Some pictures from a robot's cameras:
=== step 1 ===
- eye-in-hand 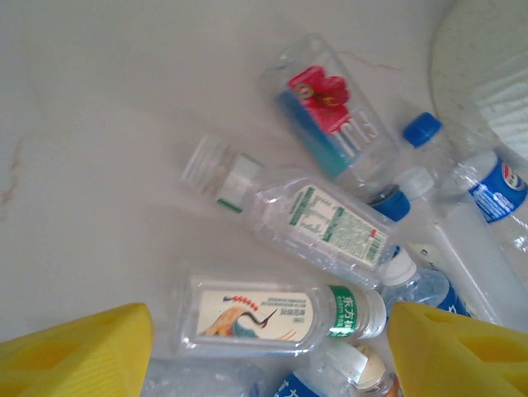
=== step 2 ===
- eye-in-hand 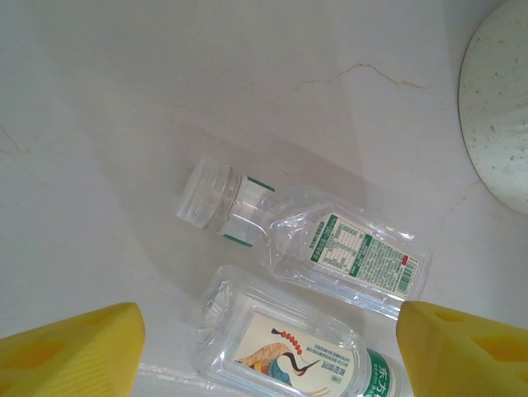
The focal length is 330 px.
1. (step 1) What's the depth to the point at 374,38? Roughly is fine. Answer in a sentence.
Its depth is about 317 mm.
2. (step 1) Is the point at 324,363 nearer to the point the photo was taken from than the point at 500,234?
yes
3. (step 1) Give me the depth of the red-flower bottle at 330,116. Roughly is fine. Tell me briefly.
Around 239 mm.
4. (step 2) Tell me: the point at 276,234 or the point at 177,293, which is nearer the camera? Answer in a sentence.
The point at 276,234 is in front.
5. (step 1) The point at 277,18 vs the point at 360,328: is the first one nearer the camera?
no
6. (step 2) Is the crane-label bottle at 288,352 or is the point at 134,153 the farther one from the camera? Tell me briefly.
The point at 134,153.
